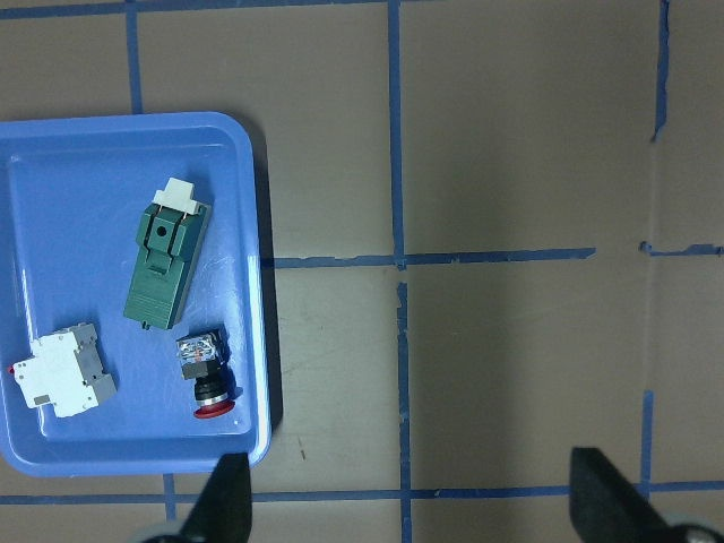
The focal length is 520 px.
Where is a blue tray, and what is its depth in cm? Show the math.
Position in the image: (79, 178)
Endpoints: (122, 116), (136, 472)
Size in pixels = √((136 − 122)² + (472 − 116)²) = 356 px
Real size ≈ 33.6 cm
Depth = focal length × real size / size in pixels = 520 × 33.6 / 356 = 49.1 cm
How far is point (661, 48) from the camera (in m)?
0.473
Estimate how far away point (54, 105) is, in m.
0.488
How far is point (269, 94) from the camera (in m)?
0.483
